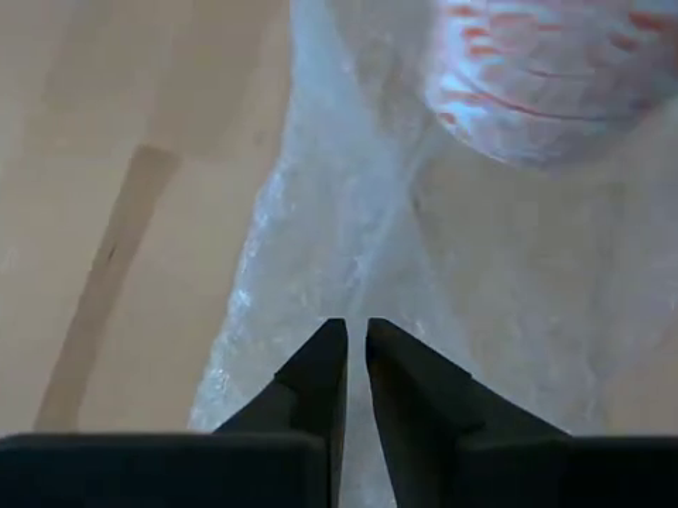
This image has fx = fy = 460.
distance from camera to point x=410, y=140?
0.209 m.
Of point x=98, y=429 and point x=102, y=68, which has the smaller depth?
Point x=98, y=429.
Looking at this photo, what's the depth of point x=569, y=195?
0.217 m.
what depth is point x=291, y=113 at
0.213 m.
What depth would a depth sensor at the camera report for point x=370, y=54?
0.217 m.
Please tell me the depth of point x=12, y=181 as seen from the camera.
0.186 m.
